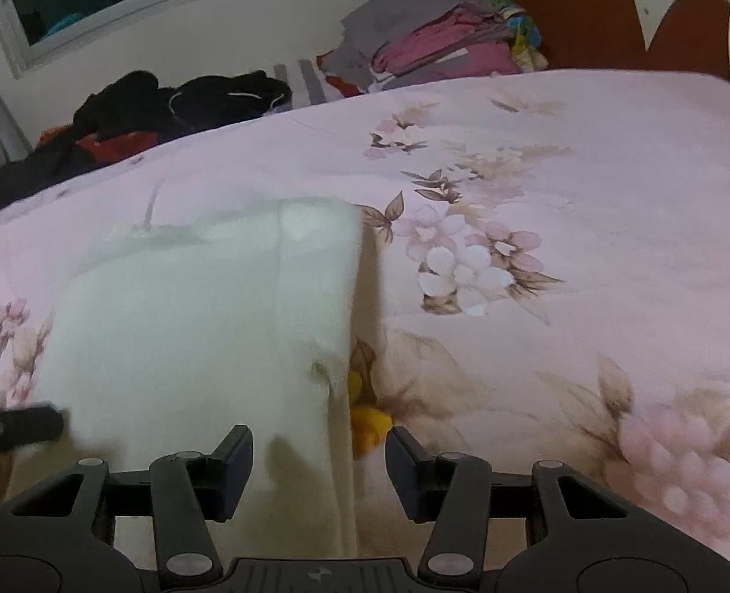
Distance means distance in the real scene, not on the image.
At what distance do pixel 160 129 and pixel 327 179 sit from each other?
984mm

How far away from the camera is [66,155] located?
1.016 metres

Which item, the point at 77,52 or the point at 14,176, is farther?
the point at 77,52

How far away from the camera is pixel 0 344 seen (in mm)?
276

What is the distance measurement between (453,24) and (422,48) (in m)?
0.127

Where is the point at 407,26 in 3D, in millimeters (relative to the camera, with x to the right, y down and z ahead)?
(146, -820, 1175)

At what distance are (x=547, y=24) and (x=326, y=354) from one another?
1.442m

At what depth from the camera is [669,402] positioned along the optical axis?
19.1 cm

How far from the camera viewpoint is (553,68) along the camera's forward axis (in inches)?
46.66

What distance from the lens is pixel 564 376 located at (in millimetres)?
215

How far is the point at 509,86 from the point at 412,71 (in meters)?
0.767

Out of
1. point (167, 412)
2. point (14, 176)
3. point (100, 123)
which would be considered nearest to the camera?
point (167, 412)

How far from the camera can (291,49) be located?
5.471 feet

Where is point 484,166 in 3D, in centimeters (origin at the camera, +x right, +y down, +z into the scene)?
(10.2, -11.0, 35.8)

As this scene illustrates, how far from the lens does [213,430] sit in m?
0.163

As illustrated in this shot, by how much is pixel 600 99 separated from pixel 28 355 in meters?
0.635

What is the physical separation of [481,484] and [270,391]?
10.9 centimetres

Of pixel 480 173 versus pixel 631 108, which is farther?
pixel 631 108

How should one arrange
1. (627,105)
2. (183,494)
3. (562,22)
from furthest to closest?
(562,22), (627,105), (183,494)

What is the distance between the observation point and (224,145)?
0.442m

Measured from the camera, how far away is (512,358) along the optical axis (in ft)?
0.748

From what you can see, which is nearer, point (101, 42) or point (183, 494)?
point (183, 494)

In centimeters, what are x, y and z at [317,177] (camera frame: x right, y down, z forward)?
(-3.9, -10.3, 37.5)
